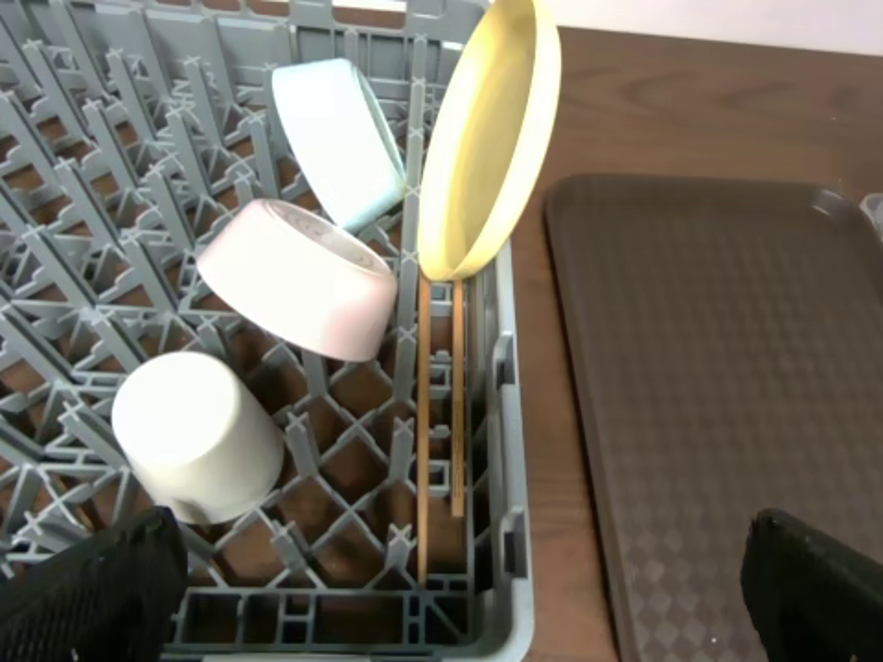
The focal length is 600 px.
Work out how far the brown tray near (x=769, y=396) is from the camera's viewpoint. Answer in a sentence. Answer: The camera is 44.5 cm from the brown tray near (x=769, y=396).
I'm trying to aim at the yellow plate near (x=495, y=120) — tell me the sideways and up/down shift. Reply in plain English. Answer: Needs 2.7 cm to the right and 2.2 cm up to point at the yellow plate near (x=495, y=120).
If you want to line up with the brown tray near (x=769, y=396), is it a left or a right move? Tell me briefly. Answer: Right, judging by the image.
Along the line the hand is pointing, how far ahead of the fingertips does the yellow plate near (x=495, y=120) lie? Tell me briefly. Answer: Approx. 36.8 cm.
